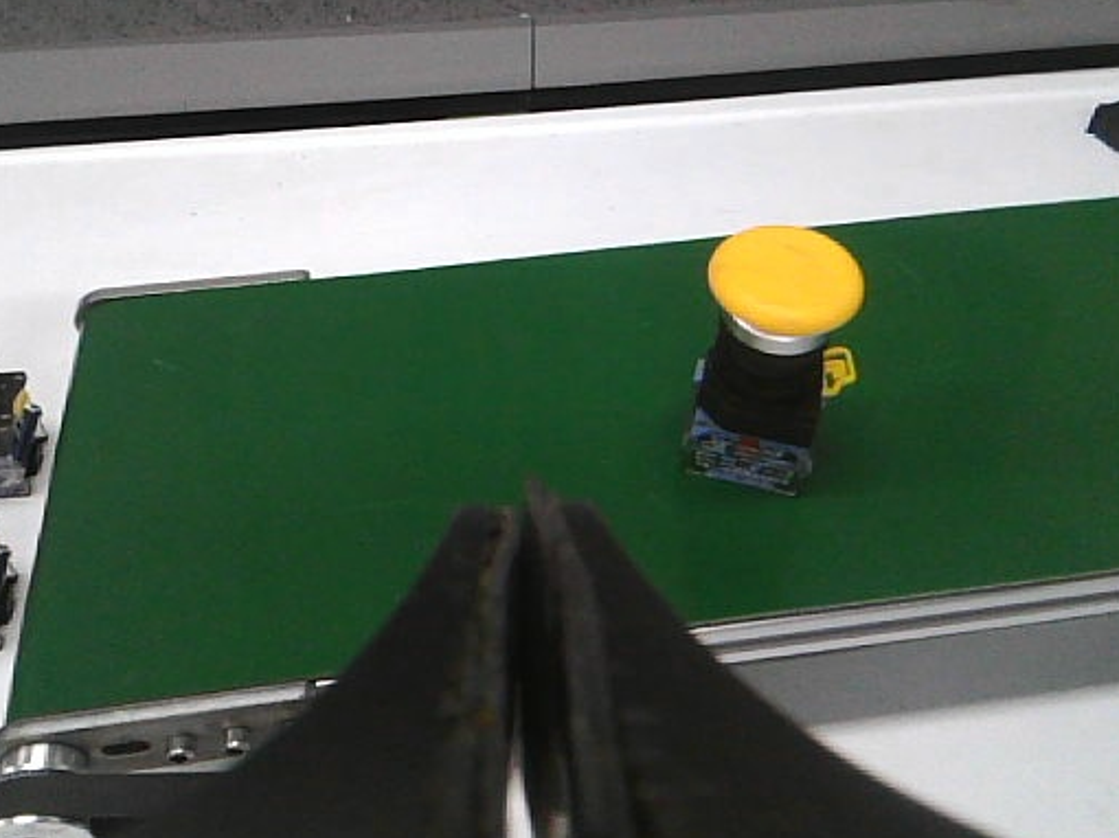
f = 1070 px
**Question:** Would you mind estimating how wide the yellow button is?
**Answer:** 3.9 centimeters

